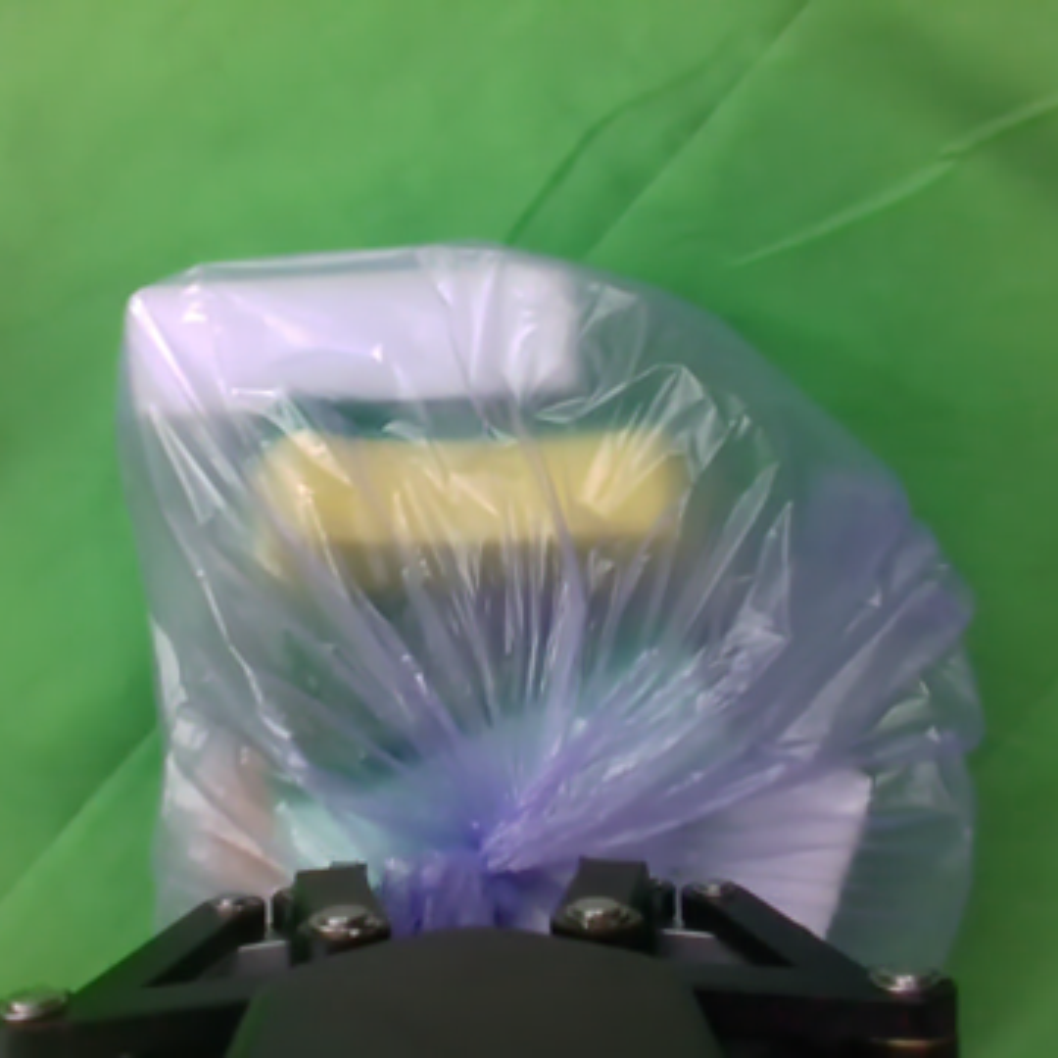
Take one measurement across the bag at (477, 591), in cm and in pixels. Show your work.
Physical span ~ 18.3 cm
Edges: (145, 569), (966, 625)
Apparent span = sqrt((966 - 145)**2 + (625 - 569)**2) = 823 px
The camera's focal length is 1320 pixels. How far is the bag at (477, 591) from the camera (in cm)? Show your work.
Distance = focal length * physical span / apparent span = 1320 * 18.3 / 823 = 29.4 cm
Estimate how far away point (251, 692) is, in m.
0.265
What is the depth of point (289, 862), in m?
0.275
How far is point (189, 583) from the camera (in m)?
0.274
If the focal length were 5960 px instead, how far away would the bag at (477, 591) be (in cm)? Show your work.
Distance = focal length * physical span / apparent span = 5960 * 18.3 / 823 = 132.5 cm
